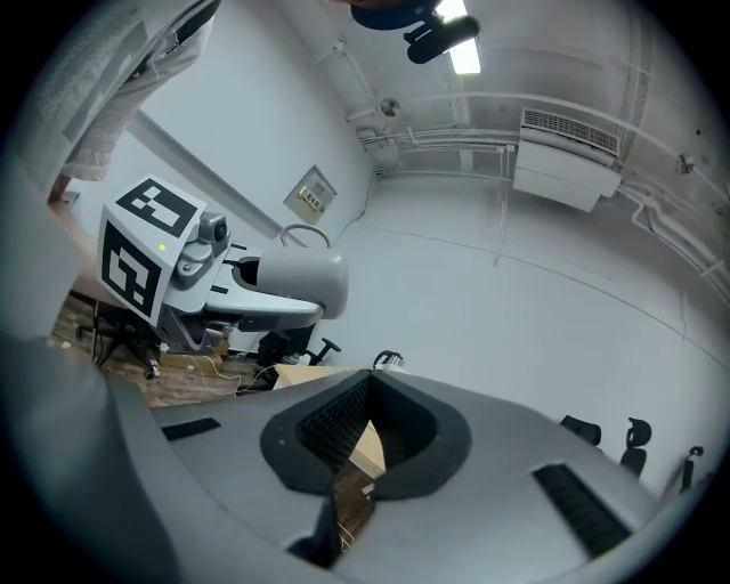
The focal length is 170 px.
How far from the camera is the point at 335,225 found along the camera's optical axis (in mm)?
2084

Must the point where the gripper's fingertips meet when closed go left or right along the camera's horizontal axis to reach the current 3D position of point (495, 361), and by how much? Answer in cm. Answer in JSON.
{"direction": "right", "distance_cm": 96.5}

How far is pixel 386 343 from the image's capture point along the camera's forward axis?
4.876ft

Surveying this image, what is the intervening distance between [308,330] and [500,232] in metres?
2.067

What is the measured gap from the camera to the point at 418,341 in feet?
4.512

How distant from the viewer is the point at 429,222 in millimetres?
1776

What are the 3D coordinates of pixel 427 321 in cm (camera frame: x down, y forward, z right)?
(28.2, 140.6, 51.6)

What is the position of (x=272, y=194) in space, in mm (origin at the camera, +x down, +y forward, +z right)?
(-874, 1373, -881)

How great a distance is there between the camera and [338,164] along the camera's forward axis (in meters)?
1.784

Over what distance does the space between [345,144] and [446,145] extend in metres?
1.186

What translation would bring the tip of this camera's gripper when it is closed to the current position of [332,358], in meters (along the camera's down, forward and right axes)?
(0.664, 1.546, -0.337)

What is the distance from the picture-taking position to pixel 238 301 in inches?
4.34

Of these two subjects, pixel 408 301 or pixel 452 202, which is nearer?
pixel 408 301

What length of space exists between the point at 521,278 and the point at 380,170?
224.4 cm

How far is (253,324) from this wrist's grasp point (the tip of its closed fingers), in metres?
0.088

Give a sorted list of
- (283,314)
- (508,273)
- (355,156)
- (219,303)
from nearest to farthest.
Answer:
(219,303), (283,314), (508,273), (355,156)

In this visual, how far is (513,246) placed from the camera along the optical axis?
4.183 ft

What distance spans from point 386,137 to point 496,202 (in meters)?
1.493

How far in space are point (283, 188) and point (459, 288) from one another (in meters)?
1.870

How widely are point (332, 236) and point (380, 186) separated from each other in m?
1.139

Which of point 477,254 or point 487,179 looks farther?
point 487,179

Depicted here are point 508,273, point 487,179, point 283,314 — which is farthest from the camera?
point 487,179

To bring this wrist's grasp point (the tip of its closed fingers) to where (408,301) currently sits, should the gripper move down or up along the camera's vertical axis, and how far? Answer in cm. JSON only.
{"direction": "down", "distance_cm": 7.2}

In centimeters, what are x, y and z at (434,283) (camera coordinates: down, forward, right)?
(-4.2, 150.8, 61.6)

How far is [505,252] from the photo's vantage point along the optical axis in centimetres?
129.6

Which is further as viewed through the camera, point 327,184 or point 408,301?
point 327,184

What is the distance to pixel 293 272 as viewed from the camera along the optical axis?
0.144 m
